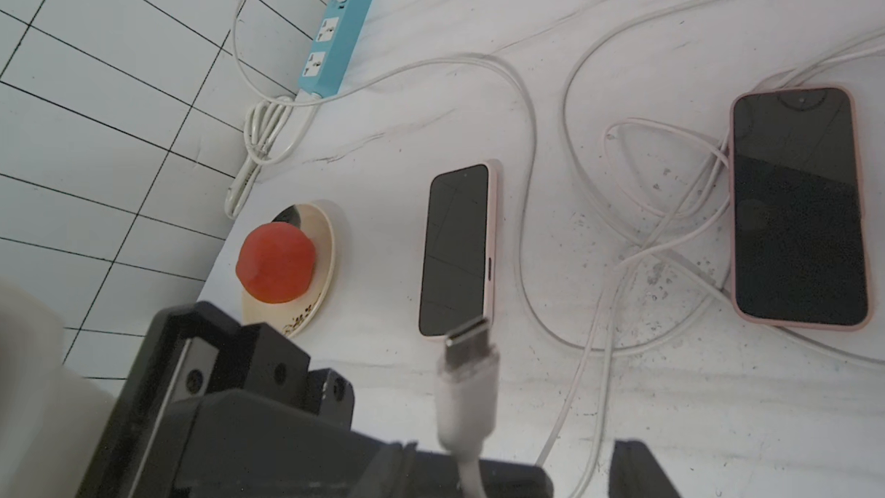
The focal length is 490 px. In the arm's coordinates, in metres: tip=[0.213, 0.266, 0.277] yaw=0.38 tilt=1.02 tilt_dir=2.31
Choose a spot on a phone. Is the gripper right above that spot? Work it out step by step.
Phone: pixel (796, 183)
Spot straight below the gripper: (726, 454)
Error right in the picture ≈ 0.071 m
Error up in the picture ≈ 0.147 m
Picture right, in the arm's axes = (cos(yaw), sin(yaw)) = (cos(0.38), sin(0.38)) = (0.929, 0.371)
Picture up, in the arm's axes = (-sin(yaw), cos(yaw)) = (-0.371, 0.929)
Move = error right × picture right + error up × picture up = 0.071 × (0.929, 0.371) + 0.147 × (-0.371, 0.929) = (0.011, 0.163) m
Goal = tip + move = (0.213, 0.266) + (0.011, 0.163) = (0.224, 0.429) m
Length of the move = √(0.011² + 0.163²) = 0.163 m
Lined up (within 0.02 m)? 0.163 ≥ 0.02, so no
